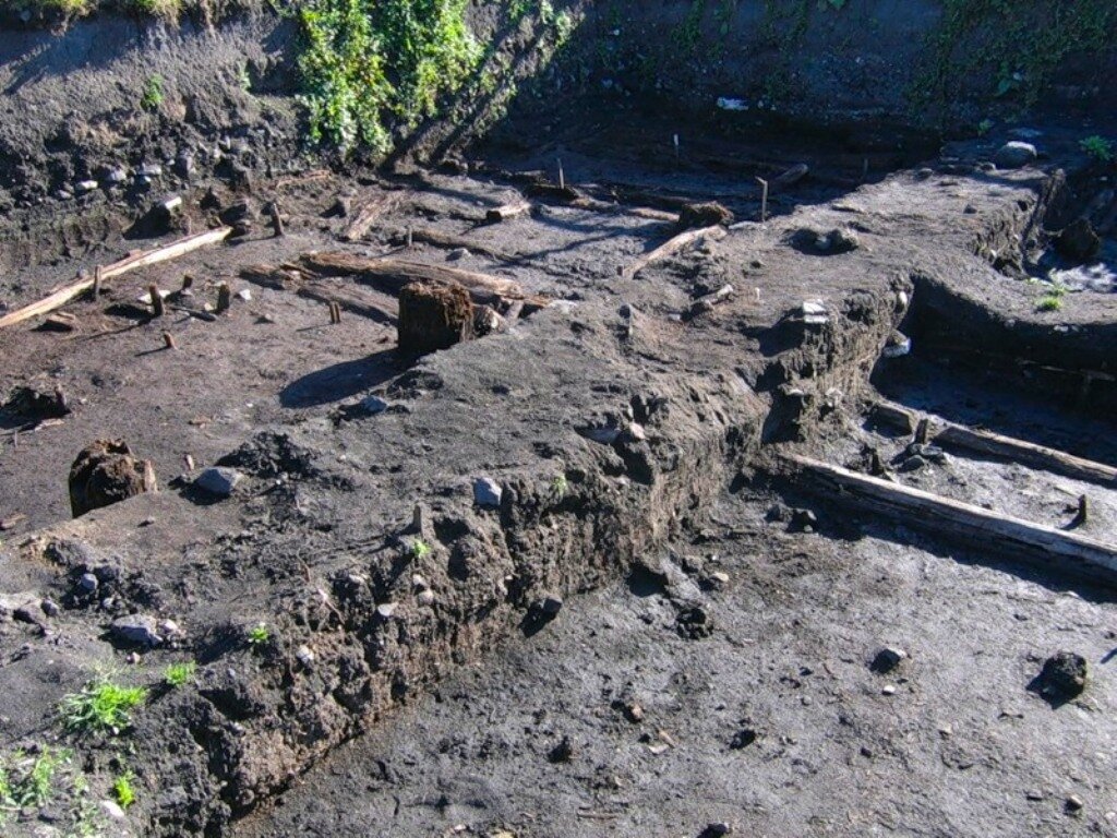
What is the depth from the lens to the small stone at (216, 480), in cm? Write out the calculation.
Opposite edges: (194, 480), (242, 480)
Physical size parallel to the image plane ≈ 28.6 cm
Size in the image = 242 - 194 = 48 px
Focal length ≈ 1100 px
Distance from the camera = focal length × physical size / size in the image = 1100 × 28.6 / 48 = 655.4 cm
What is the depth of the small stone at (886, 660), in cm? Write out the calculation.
Opposite edges: (871, 659), (906, 659)
Physical size parallel to the image plane ≈ 20.3 cm
Size in the image = 906 - 871 = 35 px
Distance from the camera = focal length × physical size / size in the image = 1100 × 20.3 / 35 = 638.0 cm
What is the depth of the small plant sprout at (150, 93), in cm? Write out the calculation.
Opposite edges: (155, 75), (149, 111)
Physical size parallel to the image plane ≈ 42.7 cm
Size in the image = √((155 - 149)² + (111 - 75)²) = 36 px
Distance from the camera = focal length × physical size / size in the image = 1100 × 42.7 / 36 = 1304.7 cm
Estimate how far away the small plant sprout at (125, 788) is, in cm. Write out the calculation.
Opposite edges: (124, 772), (124, 808)
Physical size parallel to the image plane ≈ 15.3 cm
Size in the image = 808 - 772 = 36 px
Distance from the camera = focal length × physical size / size in the image = 1100 × 15.3 / 36 = 467.5 cm
